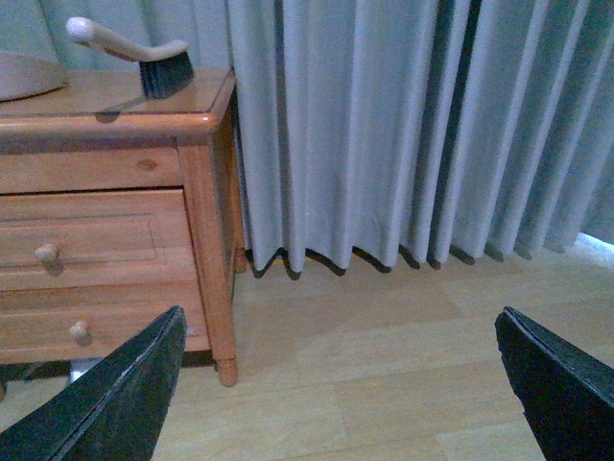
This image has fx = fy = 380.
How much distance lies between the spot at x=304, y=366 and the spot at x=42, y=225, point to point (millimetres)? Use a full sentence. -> The direct distance between the spot at x=304, y=366 and the spot at x=42, y=225 works out to 523 millimetres.
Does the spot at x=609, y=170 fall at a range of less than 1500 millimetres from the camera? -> Yes
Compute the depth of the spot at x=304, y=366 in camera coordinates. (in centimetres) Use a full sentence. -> Looking through the camera, the spot at x=304, y=366 is about 77.7 centimetres away.
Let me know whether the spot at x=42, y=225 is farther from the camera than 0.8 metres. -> No
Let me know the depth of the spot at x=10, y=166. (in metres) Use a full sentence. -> From the lens, the spot at x=10, y=166 is about 0.459 metres away.
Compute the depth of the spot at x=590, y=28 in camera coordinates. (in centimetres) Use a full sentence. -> The spot at x=590, y=28 is at a depth of 77.5 centimetres.
